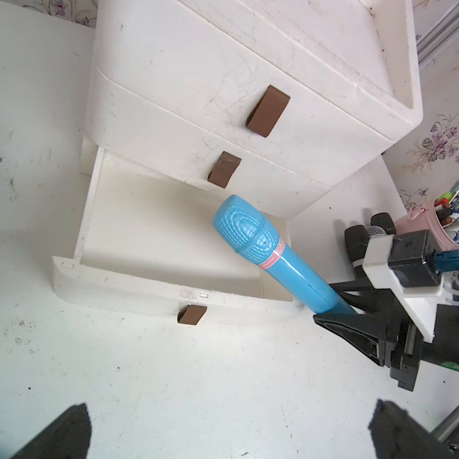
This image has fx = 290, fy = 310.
depth from camera for the blue microphone at (x=273, y=253)
(in mm) Answer in a sentence.
From where the picture was taken, the blue microphone at (x=273, y=253) is about 269 mm away.
Is the blue microphone at (x=273, y=253) positioned to the left or right of the gripper in this frame? Answer in a sentence.
Horizontally, the blue microphone at (x=273, y=253) is offset from the gripper to the right.
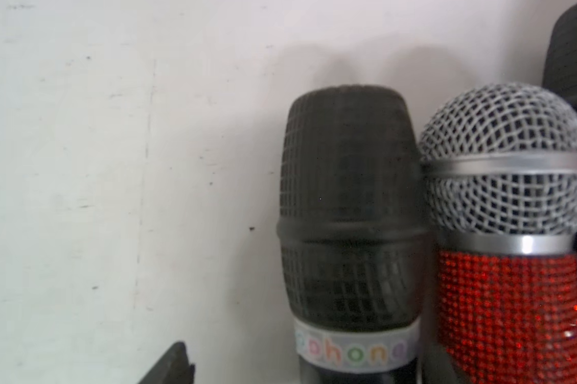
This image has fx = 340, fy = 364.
depth from camera for the black microphone at (x=349, y=202)
(in mm) Answer in a sentence.
From where the picture was taken, the black microphone at (x=349, y=202) is about 92 mm away.
Is the black microphone at (x=349, y=202) positioned to the left or right of the gripper in this frame? Answer in a sentence.
Horizontally, the black microphone at (x=349, y=202) is offset from the gripper to the right.
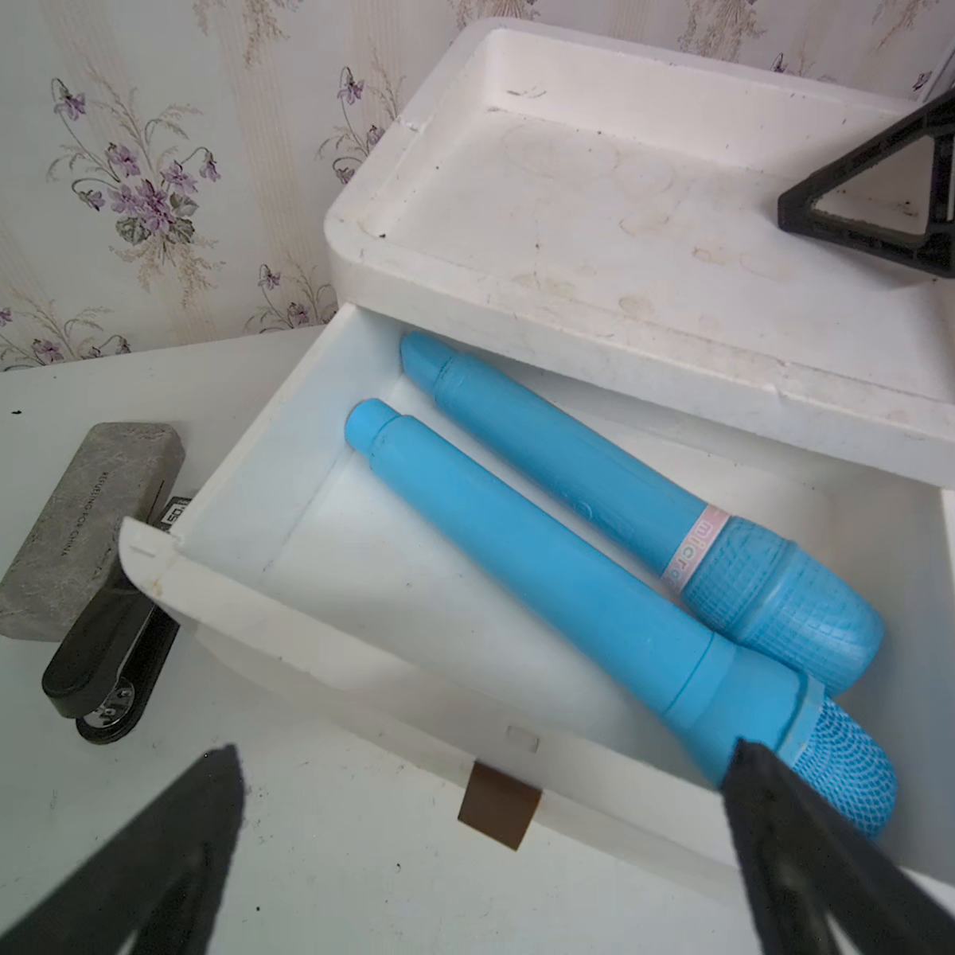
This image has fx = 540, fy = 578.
depth from camera for the banded microphone at (x=601, y=480)
(in mm) Answer in a sentence.
From where the picture was taken, the banded microphone at (x=601, y=480) is about 220 mm away.
Is the black stapler at (x=103, y=661) positioned to the left or right of the gripper in this frame? Answer in a sentence.
Horizontally, the black stapler at (x=103, y=661) is offset from the gripper to the left.
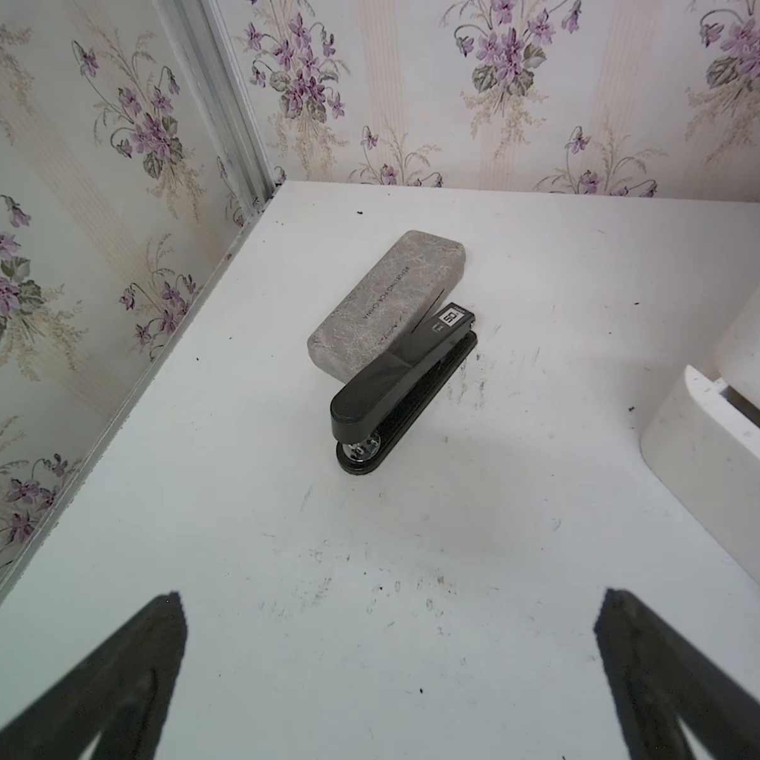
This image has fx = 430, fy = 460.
depth from camera for the grey case at (x=376, y=296)
(in mm) Answer in a sentence.
From where the picture was taken, the grey case at (x=376, y=296) is about 367 mm away.
Is the grey case at (x=376, y=296) positioned to the left or right of the gripper in this frame? Answer in a sentence.
Horizontally, the grey case at (x=376, y=296) is offset from the gripper to the left.
